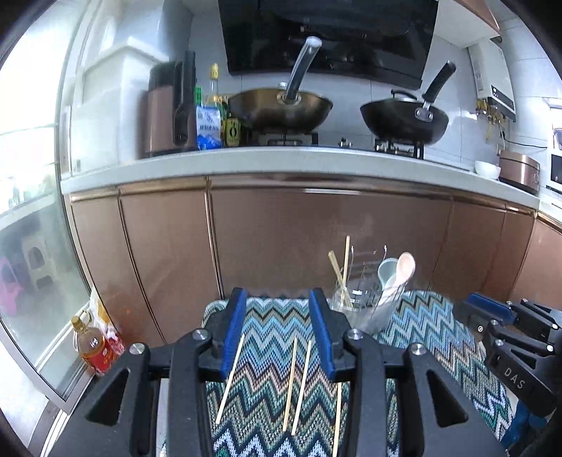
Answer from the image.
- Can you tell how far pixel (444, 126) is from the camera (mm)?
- Depth: 487 mm.
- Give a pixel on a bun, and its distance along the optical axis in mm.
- No bun in view, so I can't say.
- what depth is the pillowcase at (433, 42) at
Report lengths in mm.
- No pillowcase in view, so I can't say.
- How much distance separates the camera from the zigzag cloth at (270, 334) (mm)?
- About 396 mm from the camera.
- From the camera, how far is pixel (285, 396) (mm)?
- 263 mm, roughly.
